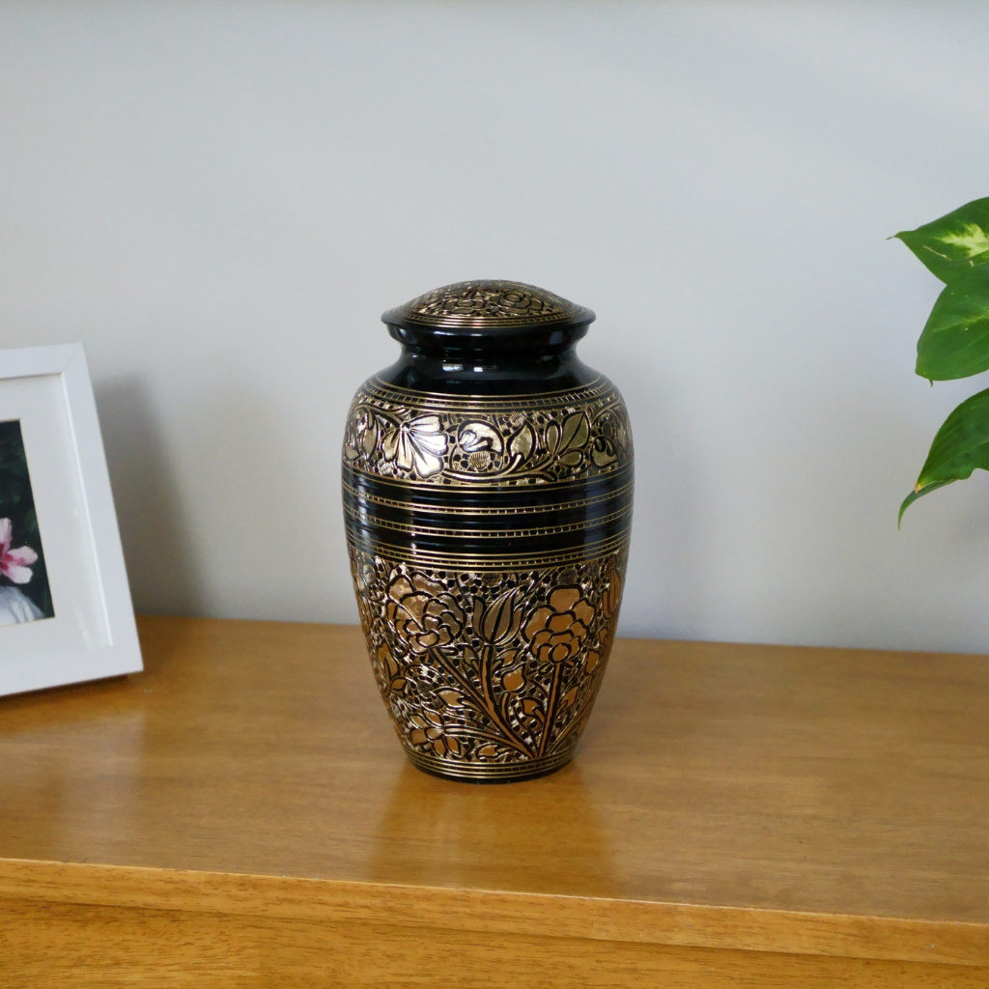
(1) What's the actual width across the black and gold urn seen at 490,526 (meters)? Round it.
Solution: Approx. 0.15 metres
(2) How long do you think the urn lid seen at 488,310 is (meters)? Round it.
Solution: Approx. 0.11 metres
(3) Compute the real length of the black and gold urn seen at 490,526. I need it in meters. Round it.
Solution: Approx. 0.26 metres
